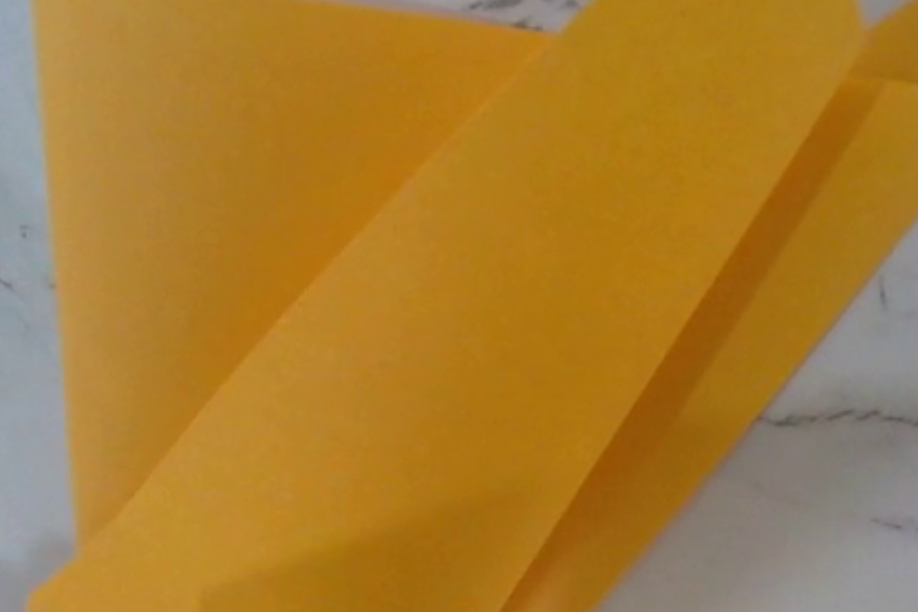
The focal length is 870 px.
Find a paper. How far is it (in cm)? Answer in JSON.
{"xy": [431, 297], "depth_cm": 7.8}
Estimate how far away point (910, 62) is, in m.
0.07
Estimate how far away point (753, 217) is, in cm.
6.9
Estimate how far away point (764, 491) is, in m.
0.08
